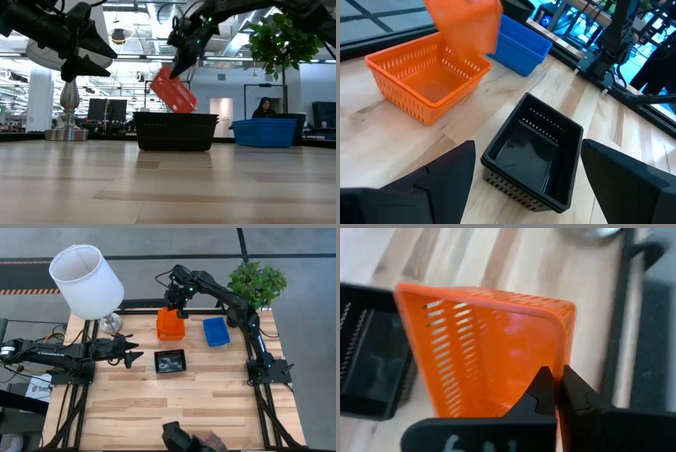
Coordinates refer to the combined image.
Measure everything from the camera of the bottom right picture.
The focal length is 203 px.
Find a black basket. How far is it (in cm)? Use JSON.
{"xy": [364, 368], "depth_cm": 29.4}
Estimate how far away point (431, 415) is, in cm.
29.5
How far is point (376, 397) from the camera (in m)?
0.285
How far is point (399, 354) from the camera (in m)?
0.305
